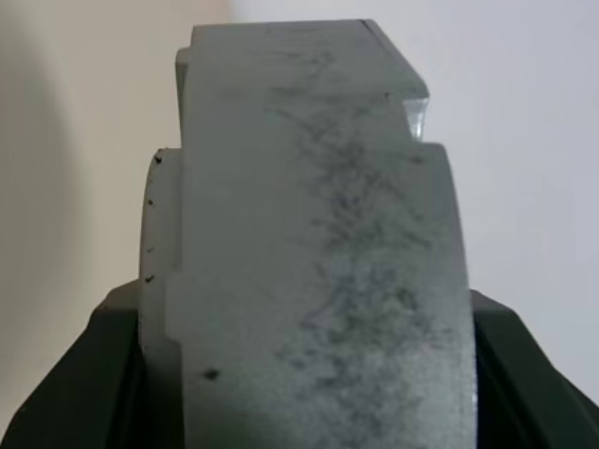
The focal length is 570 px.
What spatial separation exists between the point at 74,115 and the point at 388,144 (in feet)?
0.52

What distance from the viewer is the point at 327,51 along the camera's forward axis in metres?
0.09

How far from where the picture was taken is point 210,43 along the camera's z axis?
8.9 cm

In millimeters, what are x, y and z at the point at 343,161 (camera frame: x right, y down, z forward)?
(5, -7, 68)

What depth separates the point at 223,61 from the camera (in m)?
0.08

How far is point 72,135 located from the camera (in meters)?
0.20

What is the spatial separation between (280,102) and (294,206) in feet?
0.06

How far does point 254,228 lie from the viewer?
0.06 meters

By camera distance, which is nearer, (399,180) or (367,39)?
(399,180)

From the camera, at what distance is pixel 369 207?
6.6 centimetres

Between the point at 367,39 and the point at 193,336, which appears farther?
the point at 367,39

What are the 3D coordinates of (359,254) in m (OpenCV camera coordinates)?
(0.006, 0.003, 0.063)

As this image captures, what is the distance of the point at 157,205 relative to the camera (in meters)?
0.07

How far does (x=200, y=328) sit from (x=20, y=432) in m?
0.02

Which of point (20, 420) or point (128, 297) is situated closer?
point (20, 420)

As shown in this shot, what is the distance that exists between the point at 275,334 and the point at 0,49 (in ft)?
0.48

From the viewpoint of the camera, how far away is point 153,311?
0.222 ft

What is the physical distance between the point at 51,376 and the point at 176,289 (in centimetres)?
2.0

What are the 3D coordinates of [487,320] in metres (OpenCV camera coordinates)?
(0.024, 0.013, 0.077)

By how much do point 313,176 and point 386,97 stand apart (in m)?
0.02

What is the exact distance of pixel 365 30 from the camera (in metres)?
0.10
